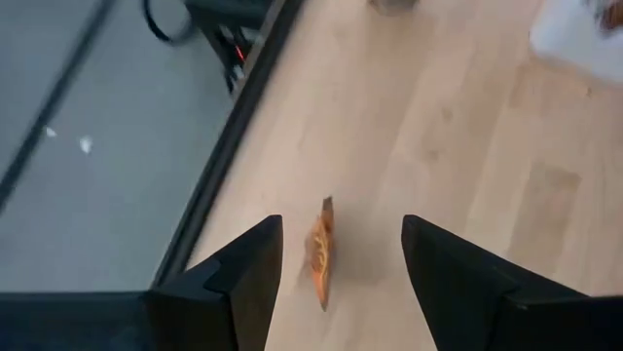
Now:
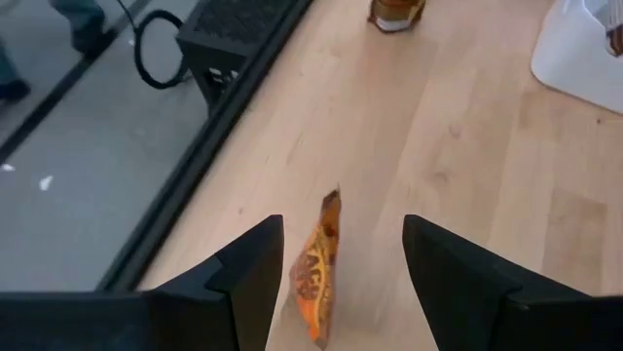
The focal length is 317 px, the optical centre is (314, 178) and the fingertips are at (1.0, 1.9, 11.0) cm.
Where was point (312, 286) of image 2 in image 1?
[319, 263]
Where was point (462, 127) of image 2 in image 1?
[455, 107]
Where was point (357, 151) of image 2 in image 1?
[358, 136]
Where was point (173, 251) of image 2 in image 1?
[210, 234]
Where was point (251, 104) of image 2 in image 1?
[266, 89]
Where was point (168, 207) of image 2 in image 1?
[204, 194]
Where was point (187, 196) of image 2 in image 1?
[218, 185]
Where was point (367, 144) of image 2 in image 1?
[367, 129]
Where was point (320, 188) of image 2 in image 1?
[326, 172]
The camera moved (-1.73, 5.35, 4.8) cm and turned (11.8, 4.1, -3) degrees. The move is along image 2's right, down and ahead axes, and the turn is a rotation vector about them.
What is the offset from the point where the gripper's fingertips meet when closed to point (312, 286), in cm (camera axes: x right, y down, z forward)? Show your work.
In image 1: (319, 263)
Lens distortion: small
Without the rotation = (319, 263) rotated by (-11.8, -4.1, 3) degrees = (289, 338)
Shift in y = 338 − 286 = 52 px
Pixels from centre = 338 − 178 = 160 px
Depth = (focal length × move down − pixels from centre × move ahead) / shift = (317 × 5.35 − 160 × 4.8) / 52 = (1695.95 − 768) / 52 = 927.95 / 52 = 17.8 cm
Right of the camera = (x − centre x) × depth / focal length = (312 − 314) × 17.8 / 317 = -0.1 cm
Down from the camera = (y − centre y) × depth / focal length = (286 − 178) × 17.8 / 317 = 6.1 cm
From the fingertips = (right, down, depth) − fingertips = (-0.1, 6.1, 17.8) − (1.0, 1.9, 11.0) = (-1.1, 4.2, 6.8) cm
Would closing now pinch that exact spot? no
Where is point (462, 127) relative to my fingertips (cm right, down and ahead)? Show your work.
In image 1: (455, 107)
Lens distortion: small
Without the rotation = (455, 107) rotated by (-11.8, -4.1, 3) degrees = (428, 181)
Shift in y = 181 − 127 = 54 px
Pixels from centre = 181 − 178 = 3 px
Depth = (focal length × move down − pixels from centre × move ahead) / shift = (317 × 5.35 − 3 × 4.8) / 54 = (1695.95 − 14.4) / 54 = 1681.55 / 54 = 31.1 cm
Right of the camera ≈ 14.7 cm
Down from the camera ≈ -5.1 cm
From the fingertips = (right, down, depth) − fingertips = (14.7, -5.1, 31.1) − (1.0, 1.9, 11.0) = (13.7, -7.0, 20.1) cm
Would closing now pinch that exact spot? no
